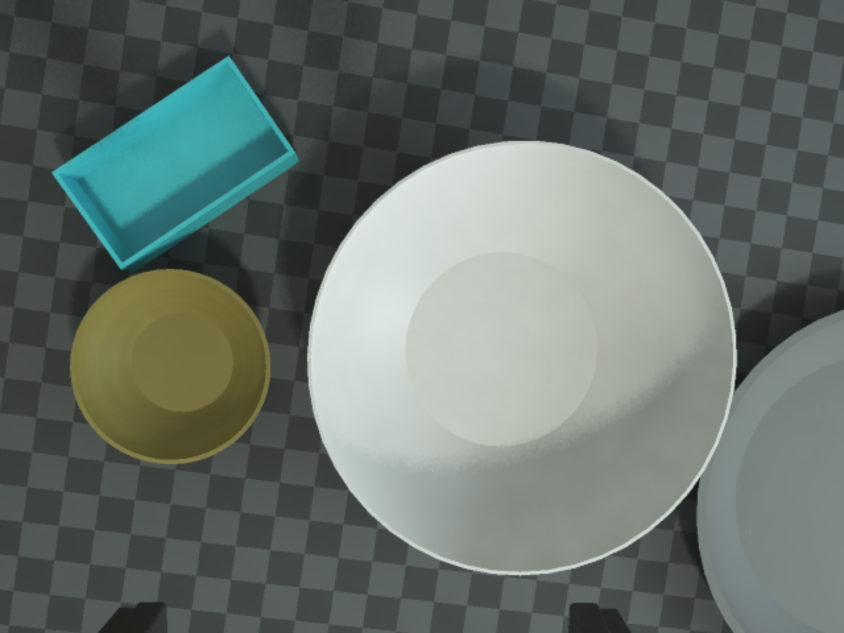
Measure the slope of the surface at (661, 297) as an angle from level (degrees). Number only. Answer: 45
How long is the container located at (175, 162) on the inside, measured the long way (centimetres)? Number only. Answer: 8.7
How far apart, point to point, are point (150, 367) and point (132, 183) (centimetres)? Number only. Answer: 8.5
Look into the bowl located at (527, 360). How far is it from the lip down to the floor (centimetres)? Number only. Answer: 5.3
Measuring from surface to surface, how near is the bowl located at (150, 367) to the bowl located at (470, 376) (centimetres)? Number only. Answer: 2.3
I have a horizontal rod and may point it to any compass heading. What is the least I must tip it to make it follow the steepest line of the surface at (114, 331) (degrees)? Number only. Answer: 46
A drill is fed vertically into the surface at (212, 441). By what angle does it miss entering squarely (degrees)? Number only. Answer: 56
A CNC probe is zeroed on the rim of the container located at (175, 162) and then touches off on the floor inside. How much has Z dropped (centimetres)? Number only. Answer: 2.1
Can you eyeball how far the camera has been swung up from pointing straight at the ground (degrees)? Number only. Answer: 5
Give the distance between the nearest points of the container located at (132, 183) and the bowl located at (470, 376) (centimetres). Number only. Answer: 4.7
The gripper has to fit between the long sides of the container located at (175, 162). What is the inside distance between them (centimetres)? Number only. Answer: 4.6
